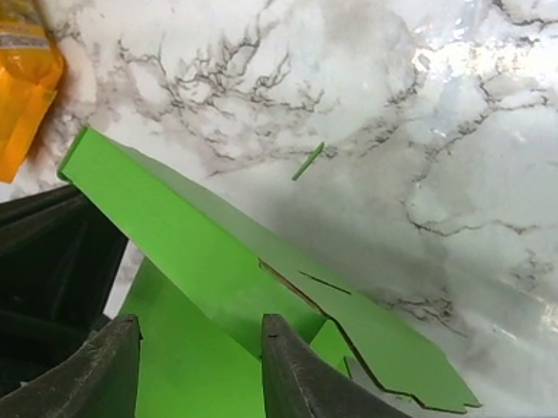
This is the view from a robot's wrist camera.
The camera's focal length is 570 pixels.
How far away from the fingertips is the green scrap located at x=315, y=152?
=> about 6.8 in
